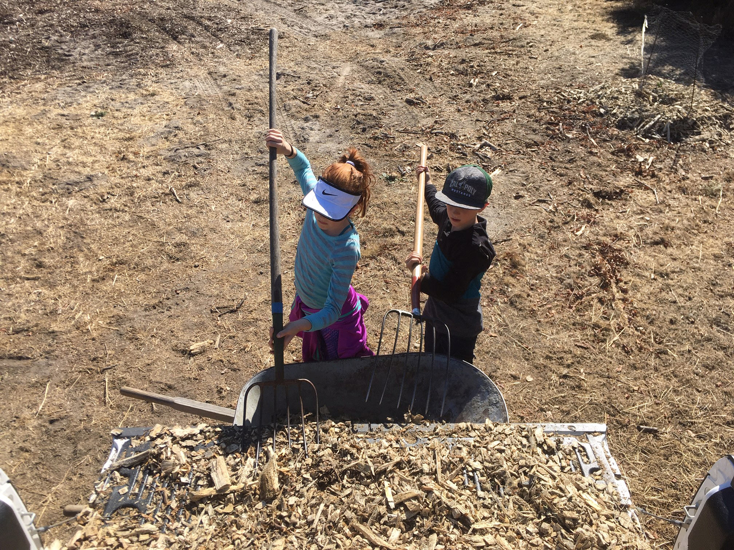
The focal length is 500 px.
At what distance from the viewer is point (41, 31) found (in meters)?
9.55

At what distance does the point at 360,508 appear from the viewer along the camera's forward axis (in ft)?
7.60

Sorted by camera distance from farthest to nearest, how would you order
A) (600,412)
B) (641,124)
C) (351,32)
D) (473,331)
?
(351,32), (641,124), (600,412), (473,331)

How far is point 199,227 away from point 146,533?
157 inches

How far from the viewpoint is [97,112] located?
753 cm

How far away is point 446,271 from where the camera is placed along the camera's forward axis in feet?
9.78

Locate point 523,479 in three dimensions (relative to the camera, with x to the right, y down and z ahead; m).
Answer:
(0.75, 0.98, 2.40)

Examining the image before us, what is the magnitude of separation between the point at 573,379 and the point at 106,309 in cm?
427

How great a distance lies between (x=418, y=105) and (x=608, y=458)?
20.4ft

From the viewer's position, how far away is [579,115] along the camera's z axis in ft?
23.4

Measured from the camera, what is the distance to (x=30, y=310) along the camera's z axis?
4688 millimetres

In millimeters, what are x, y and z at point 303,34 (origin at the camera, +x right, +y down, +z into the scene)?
(-1257, -4729, 9797)

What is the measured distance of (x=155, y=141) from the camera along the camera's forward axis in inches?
273

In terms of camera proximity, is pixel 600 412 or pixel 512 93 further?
pixel 512 93

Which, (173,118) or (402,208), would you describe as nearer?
(402,208)

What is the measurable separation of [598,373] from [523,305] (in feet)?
2.98

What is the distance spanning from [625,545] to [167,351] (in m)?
3.67

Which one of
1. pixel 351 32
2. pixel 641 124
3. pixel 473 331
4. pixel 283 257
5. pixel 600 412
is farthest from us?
pixel 351 32

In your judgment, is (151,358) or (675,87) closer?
(151,358)

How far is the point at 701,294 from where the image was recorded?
4824mm

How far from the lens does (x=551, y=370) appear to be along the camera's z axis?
167 inches

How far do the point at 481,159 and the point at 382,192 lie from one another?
1464mm

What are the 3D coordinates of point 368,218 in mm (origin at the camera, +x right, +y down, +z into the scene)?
(15, -654, 5793)
